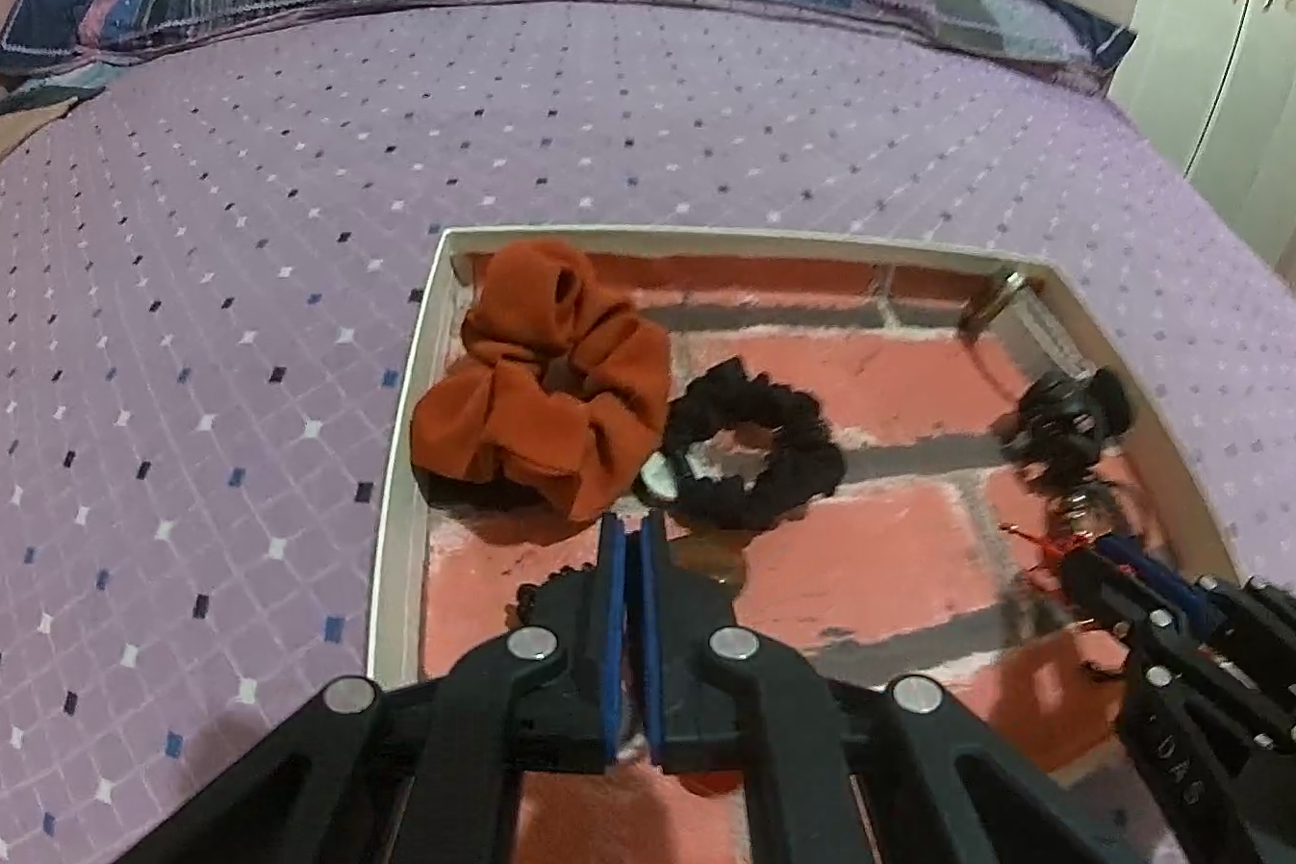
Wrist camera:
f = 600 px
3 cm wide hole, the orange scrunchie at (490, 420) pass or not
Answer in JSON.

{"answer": false}

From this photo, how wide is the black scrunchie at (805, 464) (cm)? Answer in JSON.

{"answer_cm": 5.5}

